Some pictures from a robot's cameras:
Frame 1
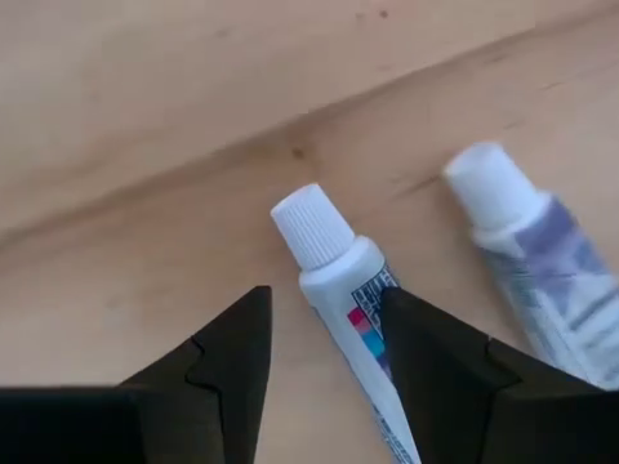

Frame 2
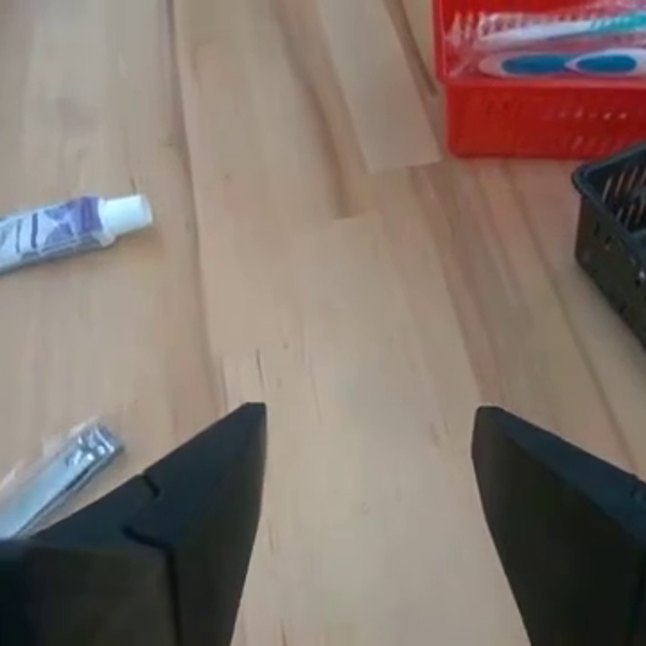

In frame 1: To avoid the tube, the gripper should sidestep left.
